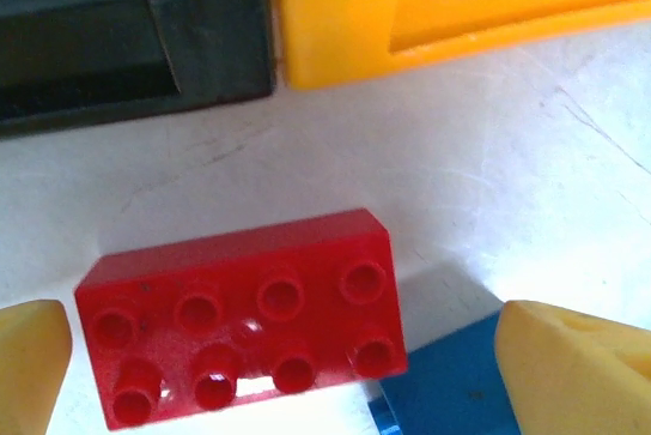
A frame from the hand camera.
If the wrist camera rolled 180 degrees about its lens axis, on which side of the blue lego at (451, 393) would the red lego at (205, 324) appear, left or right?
right
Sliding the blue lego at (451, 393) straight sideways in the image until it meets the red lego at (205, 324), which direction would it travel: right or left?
left
